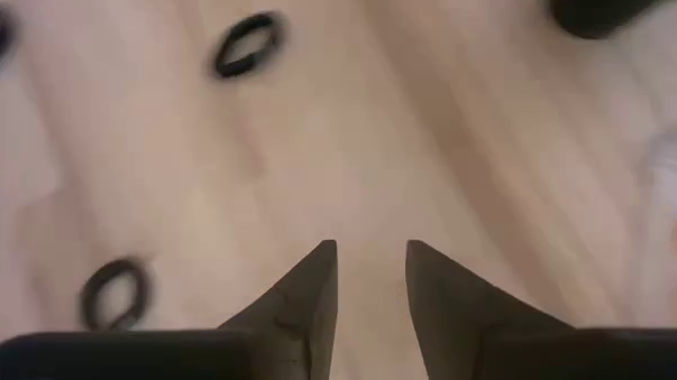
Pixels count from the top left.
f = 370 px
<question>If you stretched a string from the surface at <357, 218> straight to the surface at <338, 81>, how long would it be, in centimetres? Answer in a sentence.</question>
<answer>Measured in 3D, the distance from the surface at <357, 218> to the surface at <338, 81> is 10.0 centimetres.</answer>
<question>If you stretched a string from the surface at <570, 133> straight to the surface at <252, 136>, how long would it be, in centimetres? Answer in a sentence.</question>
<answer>Measured in 3D, the distance from the surface at <570, 133> to the surface at <252, 136> is 22.1 centimetres.</answer>
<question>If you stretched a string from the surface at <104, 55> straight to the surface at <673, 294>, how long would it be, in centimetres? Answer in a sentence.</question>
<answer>Measured in 3D, the distance from the surface at <104, 55> to the surface at <673, 294> is 42.9 centimetres.</answer>
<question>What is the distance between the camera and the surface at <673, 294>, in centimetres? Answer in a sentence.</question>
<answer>The depth of the surface at <673, 294> is 22.5 centimetres.</answer>
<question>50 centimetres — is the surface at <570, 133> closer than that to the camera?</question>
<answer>Yep.</answer>
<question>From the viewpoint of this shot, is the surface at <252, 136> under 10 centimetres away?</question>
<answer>Nope.</answer>
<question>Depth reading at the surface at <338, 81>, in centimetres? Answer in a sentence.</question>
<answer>The image puts the surface at <338, 81> at a depth of 26.5 centimetres.</answer>
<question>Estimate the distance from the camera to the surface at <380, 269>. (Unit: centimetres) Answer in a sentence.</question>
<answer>Seen from the camera, the surface at <380, 269> lies at a depth of 24.2 centimetres.</answer>
